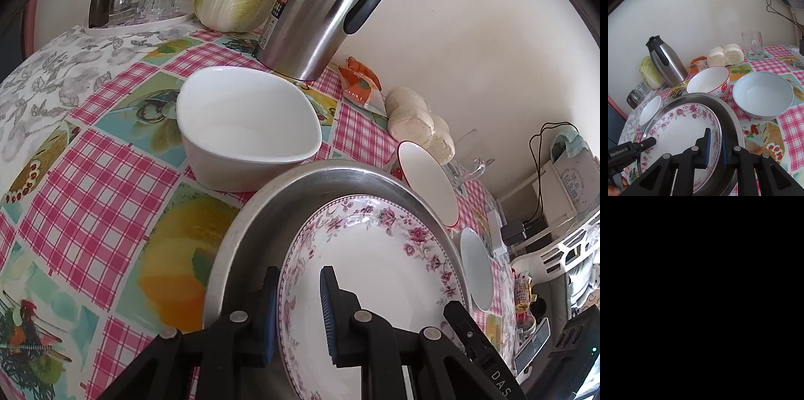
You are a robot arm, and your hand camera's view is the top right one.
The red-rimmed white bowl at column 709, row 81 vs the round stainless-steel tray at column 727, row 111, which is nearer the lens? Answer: The round stainless-steel tray.
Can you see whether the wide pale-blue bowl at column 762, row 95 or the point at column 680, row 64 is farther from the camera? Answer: The point at column 680, row 64.
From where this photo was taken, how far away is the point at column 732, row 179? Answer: 6.3 cm.
